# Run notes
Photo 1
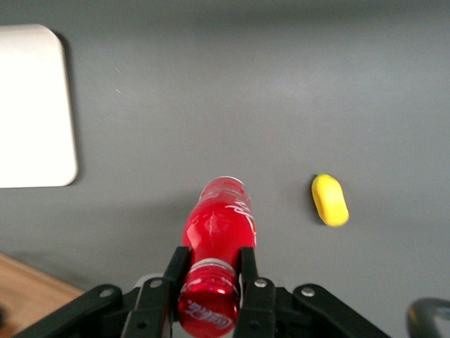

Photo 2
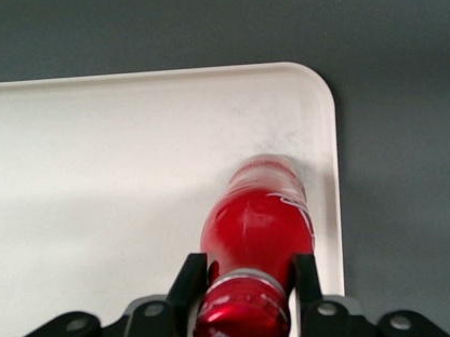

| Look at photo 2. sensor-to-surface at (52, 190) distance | 33 cm |
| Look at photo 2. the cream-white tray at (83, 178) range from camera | 32 cm |
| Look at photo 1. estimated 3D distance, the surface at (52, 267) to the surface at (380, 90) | 67 cm |
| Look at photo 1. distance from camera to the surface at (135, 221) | 50 cm |
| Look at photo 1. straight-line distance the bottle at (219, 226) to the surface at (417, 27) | 48 cm |
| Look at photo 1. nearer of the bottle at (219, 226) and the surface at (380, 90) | the bottle at (219, 226) |
